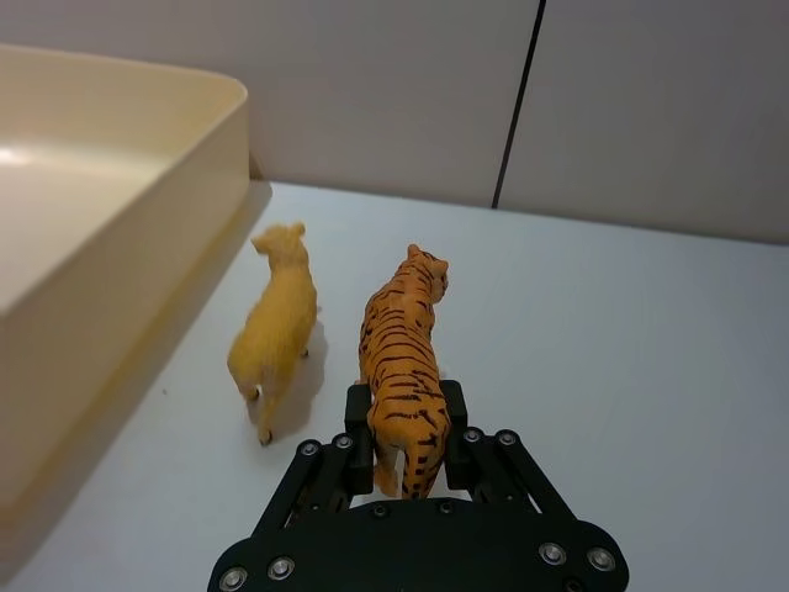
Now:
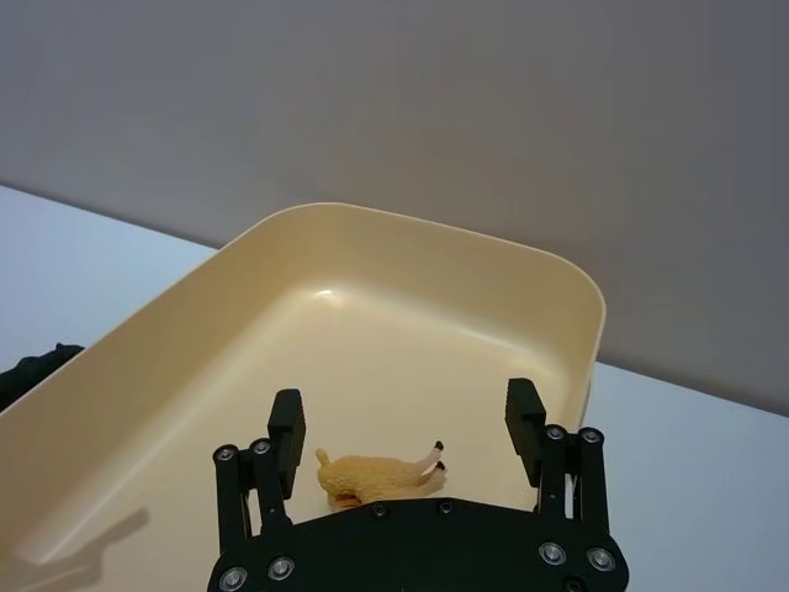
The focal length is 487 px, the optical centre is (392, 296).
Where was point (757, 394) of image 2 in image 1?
[395, 184]
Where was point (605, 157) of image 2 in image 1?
out of view
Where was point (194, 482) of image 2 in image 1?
out of view
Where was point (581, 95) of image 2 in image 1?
out of view
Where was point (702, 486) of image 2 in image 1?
[348, 241]
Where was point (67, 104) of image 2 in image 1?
out of view
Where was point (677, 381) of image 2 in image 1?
[343, 189]
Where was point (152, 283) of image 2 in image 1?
out of view
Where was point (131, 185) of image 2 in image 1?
out of view
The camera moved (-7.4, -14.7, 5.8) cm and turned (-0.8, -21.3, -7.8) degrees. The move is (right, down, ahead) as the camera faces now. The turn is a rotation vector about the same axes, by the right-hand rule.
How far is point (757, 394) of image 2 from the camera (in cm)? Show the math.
Same point in image 1: (395, 184)
Lens distortion: small
Without the rotation = (395, 184) rotated by (0.8, 21.3, 7.8) degrees = (603, 182)
Shift in y = 182 − 394 = -212 px
Pixels from centre = 182 − 296 = -114 px
Depth = (focal length × move down − pixels from centre × move ahead) ÷ shift = (487 × (-14.7) − (-114) × 5.8) ÷ (-212) = (-7158.9 − (-661.2)) ÷ (-212) = -6497.7 ÷ (-212) = 30.6 cm
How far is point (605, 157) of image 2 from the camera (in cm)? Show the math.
Same point in image 1: out of view, so can't triangulate
Depth by eye ≈ 25.5 cm
